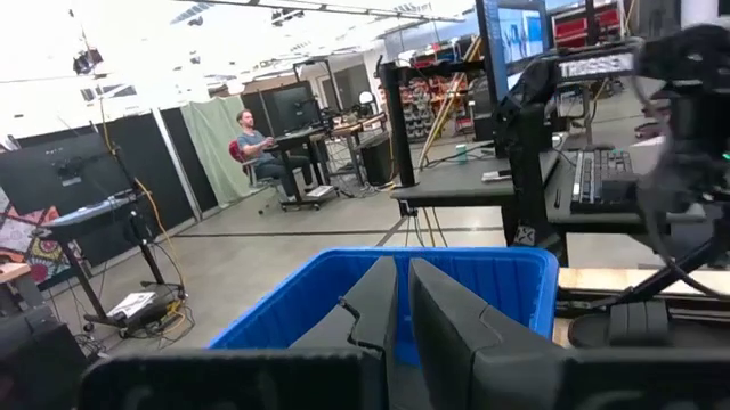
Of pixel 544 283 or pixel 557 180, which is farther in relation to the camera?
pixel 557 180

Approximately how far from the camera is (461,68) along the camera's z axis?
44.60 inches

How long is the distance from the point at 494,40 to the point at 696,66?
0.556 meters

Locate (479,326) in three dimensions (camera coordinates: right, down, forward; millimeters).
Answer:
(20, 21, 65)

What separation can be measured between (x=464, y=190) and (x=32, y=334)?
8.088 feet

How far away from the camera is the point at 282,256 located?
3.408 metres

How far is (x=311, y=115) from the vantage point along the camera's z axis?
15.335 feet

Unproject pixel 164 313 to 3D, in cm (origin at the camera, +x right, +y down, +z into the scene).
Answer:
(-161.5, 83.8, 290.9)

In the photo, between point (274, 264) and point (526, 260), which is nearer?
point (526, 260)

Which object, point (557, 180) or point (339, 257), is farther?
point (557, 180)

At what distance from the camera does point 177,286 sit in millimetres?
3116

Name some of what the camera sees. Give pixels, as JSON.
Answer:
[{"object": "seated person", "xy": [254, 137]}]

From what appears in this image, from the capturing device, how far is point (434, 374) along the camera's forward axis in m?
0.078

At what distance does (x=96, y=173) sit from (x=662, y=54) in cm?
327.4

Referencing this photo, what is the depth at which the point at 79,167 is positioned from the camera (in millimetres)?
2619

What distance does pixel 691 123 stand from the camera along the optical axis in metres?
0.399

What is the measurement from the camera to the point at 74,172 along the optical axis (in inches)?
102.29

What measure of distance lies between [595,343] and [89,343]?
307.0 centimetres
